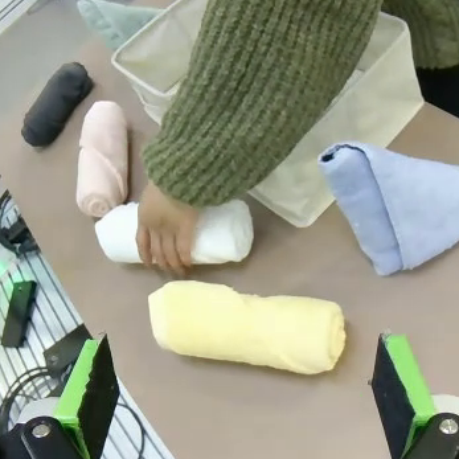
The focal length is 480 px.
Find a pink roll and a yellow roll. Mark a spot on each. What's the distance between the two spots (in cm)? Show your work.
Pink roll: pixel (105, 152), depth ≈ 77.6 cm
Yellow roll: pixel (199, 319), depth ≈ 54.1 cm
Difference in the image plane ≈ 28.5 cm
Depth difference = 77.6 - 54.1 = 23.5 cm
Distance = √(difference in the image plane² + depth difference²) = √(28.5² + 23.5²) = 36.9 cm
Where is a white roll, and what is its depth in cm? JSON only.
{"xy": [225, 226], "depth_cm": 59.5}
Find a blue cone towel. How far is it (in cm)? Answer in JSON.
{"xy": [408, 207], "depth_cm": 48.2}
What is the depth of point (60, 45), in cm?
315.5
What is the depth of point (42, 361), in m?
0.872
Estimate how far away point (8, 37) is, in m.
3.740
